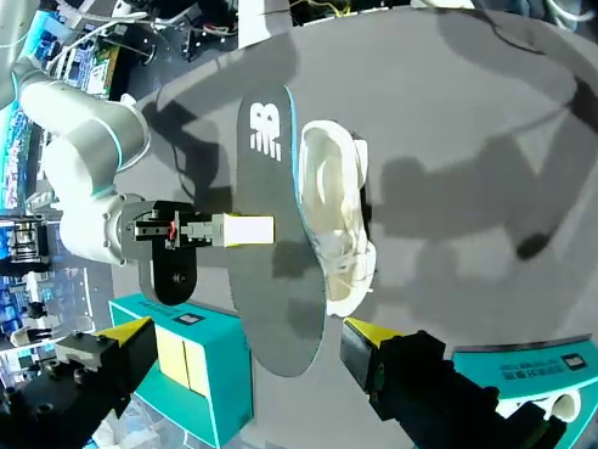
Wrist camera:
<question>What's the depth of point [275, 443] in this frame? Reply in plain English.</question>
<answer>Point [275, 443] appears at a camera distance of 48.9 cm.</answer>
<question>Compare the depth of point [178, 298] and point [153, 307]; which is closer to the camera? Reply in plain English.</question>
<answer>Weighing point [178, 298] against point [153, 307] for camera distance, the nearer is point [178, 298].</answer>
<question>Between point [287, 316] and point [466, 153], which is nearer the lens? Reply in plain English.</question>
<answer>Between point [287, 316] and point [466, 153], the nearer to the camera turns out to be point [287, 316].</answer>
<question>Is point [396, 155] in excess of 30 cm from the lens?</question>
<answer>yes</answer>
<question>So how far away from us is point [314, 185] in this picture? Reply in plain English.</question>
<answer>Point [314, 185] is at a depth of 38.7 cm.</answer>
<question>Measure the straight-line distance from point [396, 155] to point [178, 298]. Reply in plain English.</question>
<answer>distance from point [396, 155] to point [178, 298] is roughly 36.8 cm</answer>
